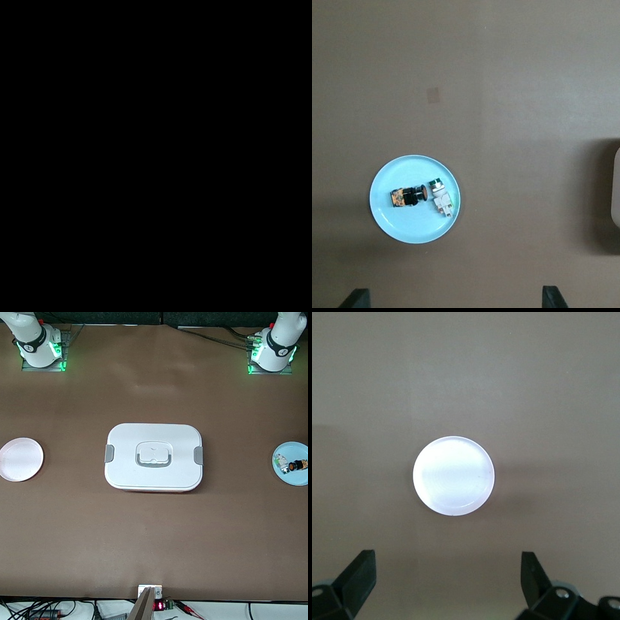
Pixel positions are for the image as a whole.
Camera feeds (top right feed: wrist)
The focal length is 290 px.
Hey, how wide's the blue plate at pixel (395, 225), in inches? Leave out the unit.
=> 7.4
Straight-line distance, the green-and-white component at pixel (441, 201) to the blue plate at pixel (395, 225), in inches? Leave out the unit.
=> 4.6
